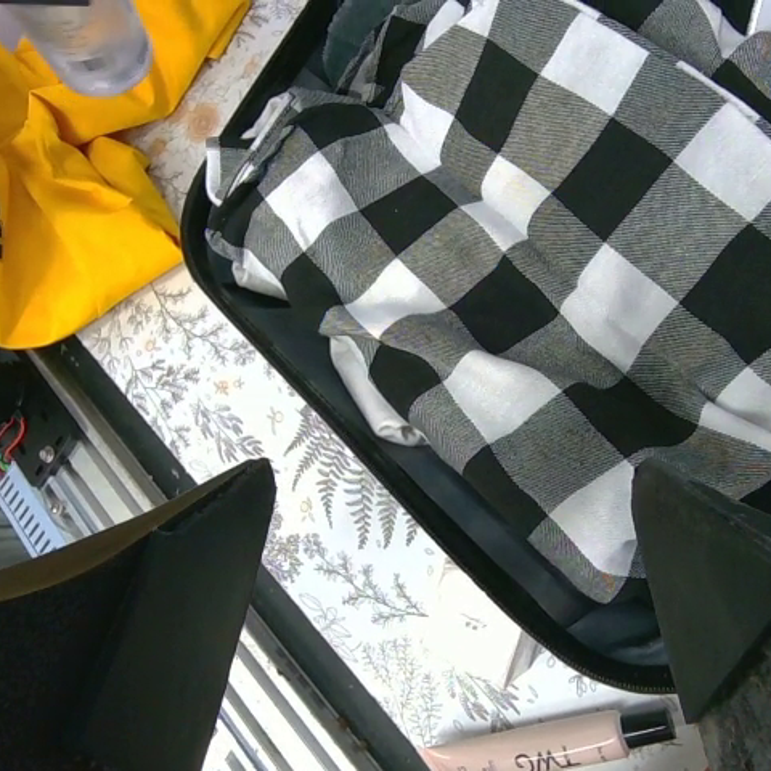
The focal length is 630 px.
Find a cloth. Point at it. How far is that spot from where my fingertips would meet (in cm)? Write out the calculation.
Where the fingertips would meet: pixel (451, 471), depth ≈ 14.9 cm
Cloth: pixel (593, 272), depth ≈ 26.3 cm
Ahead = object depth − fingertip depth = 26.3 − 14.9 = 11.4 cm
Right of the fingertips ≈ 5.9 cm
Down from the fingertips ≈ -6.9 cm
Distance = √(ahead² + right² + down²) = √(11.4² + 5.9² + (-6.9)²) = 14.6 cm
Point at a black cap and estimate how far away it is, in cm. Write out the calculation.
Position in the image: (643, 730)
Edges: (624, 732), (672, 725)
Size in pixels = √((672 − 624)² + (732 − 725)²) = 49 px
Actual size ≈ 2.6 cm
Depth = focal length × actual size ÷ size in pixels = 630 × 2.6 ÷ 49 = 33.4 cm
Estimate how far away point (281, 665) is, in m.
0.457
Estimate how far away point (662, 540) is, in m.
0.126
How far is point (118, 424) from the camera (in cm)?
56.7
